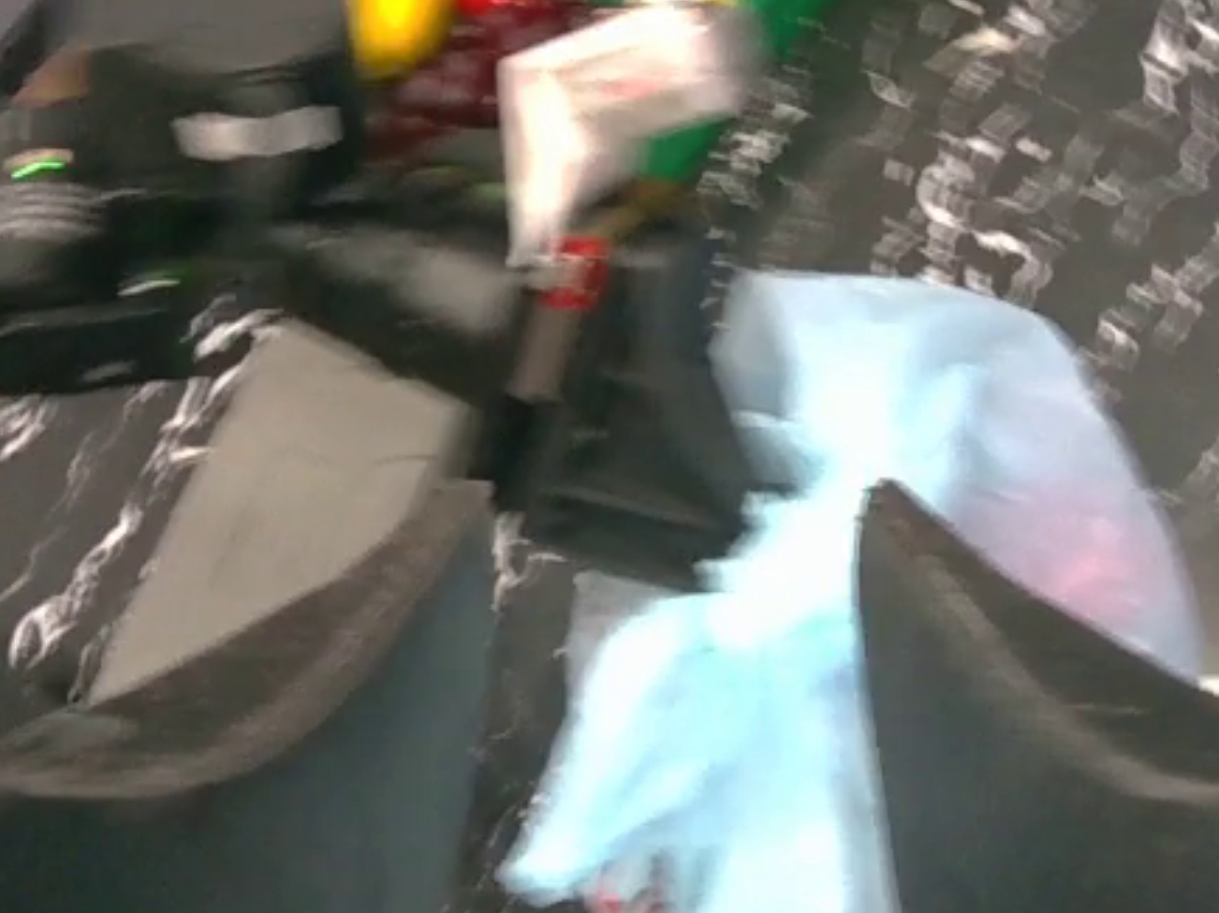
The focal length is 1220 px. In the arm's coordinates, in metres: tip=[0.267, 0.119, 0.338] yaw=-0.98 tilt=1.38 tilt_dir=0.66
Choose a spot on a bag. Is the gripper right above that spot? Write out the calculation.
Bag: pixel (897, 380)
Spot straight below the gripper: (994, 817)
Gap right in the picture: about 0.003 m
Gap up in the picture: about 0.102 m
Picture right, in the arm's axes = (cos(yaw), sin(yaw)) = (cos(-0.98), sin(-0.98)) = (0.557, -0.830)
Picture up, in the arm's axes = (-sin(yaw), cos(yaw)) = (0.830, 0.557)
Move = gap right * picture right + gap up * picture up = 0.003 * (0.557, -0.830) + 0.102 * (0.830, 0.557) = (0.086, 0.054) m
Goal = tip + move = (0.267, 0.119) + (0.086, 0.054) = (0.353, 0.173) m
Length of the move = sqrt(0.086^2 + 0.054^2) = 0.102 m
Lined up (within 0.02 m)? 0.102 >= 0.02, so no
